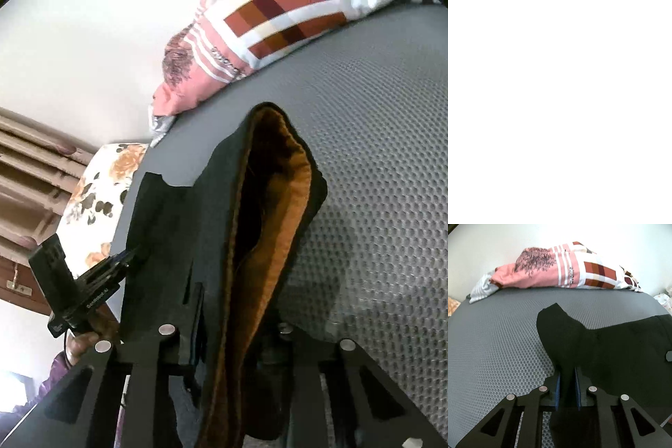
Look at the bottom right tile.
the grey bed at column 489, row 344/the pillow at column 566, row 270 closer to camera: grey bed
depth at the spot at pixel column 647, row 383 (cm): 12.6
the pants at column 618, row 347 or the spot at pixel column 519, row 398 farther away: pants at column 618, row 347
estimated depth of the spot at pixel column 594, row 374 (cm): 14.5
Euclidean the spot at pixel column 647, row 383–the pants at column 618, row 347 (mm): 91
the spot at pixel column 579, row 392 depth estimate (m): 0.075
